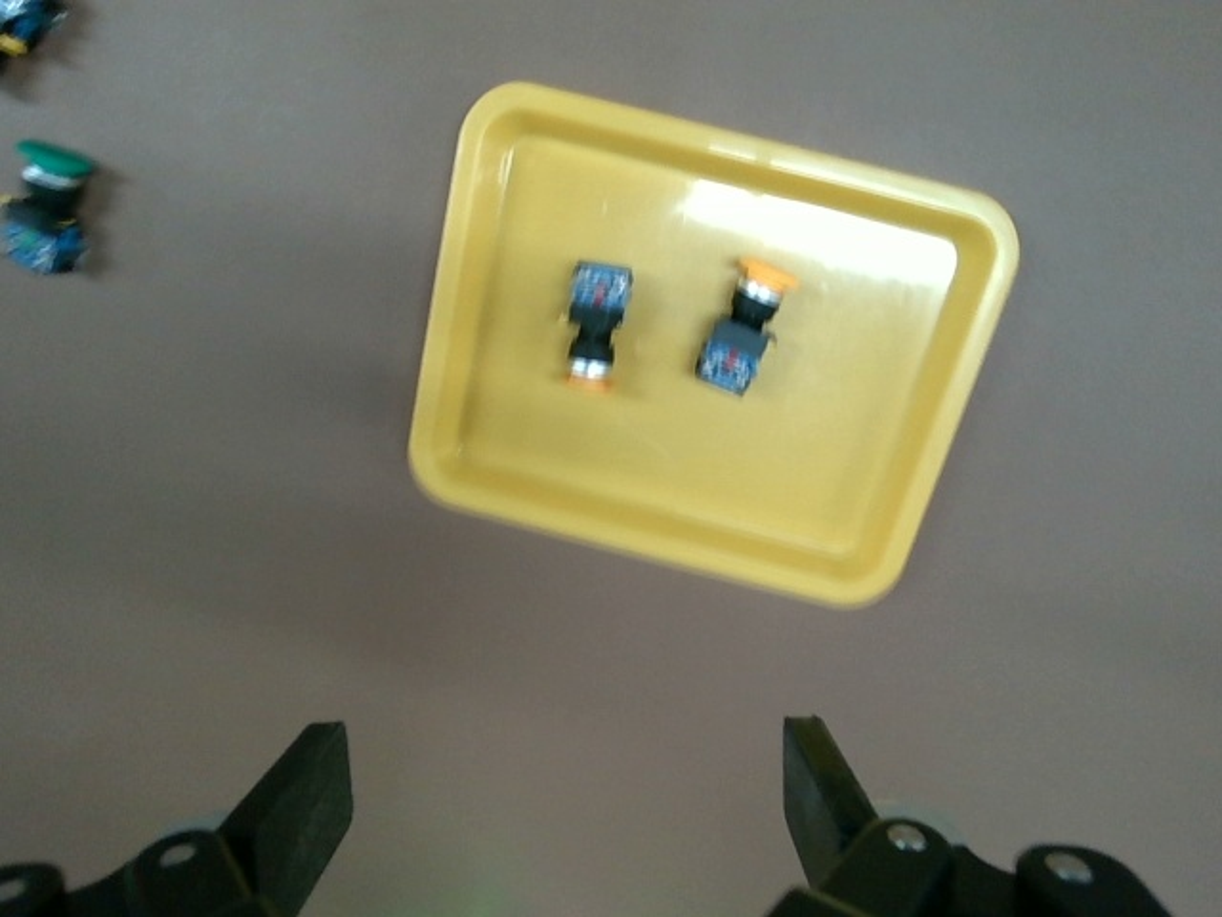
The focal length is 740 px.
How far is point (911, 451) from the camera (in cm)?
46.9
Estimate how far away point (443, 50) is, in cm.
44.8
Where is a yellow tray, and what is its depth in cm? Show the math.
Pixel: (791, 486)
Edge pixels: (435, 280), (961, 413)
Apparent span = sqrt((961 - 435)^2 + (413 - 280)^2) = 543 px
Physical span: about 33.5 cm
Depth = focal length * physical span / apparent span = 740 * 33.5 / 543 = 45.7 cm
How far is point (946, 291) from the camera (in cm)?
45.2
